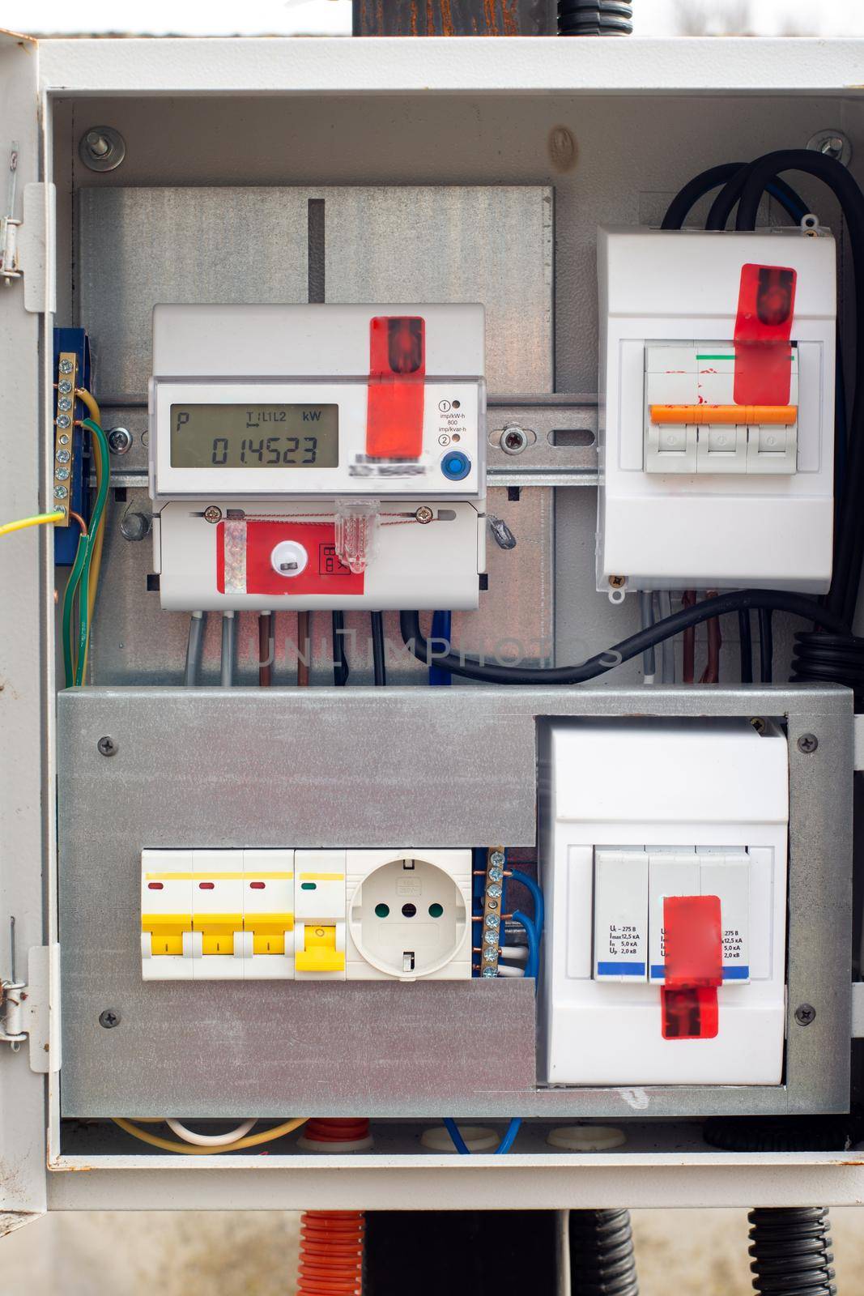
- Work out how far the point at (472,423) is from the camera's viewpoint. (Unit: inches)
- Estimated at 39 in.
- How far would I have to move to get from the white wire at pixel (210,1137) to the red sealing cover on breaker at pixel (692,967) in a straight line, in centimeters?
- About 28 cm, straight-line.
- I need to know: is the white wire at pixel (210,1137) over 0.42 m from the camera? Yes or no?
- Yes
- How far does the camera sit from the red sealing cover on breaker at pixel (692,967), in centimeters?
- The depth is 96 cm.
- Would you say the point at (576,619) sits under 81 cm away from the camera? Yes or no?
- No
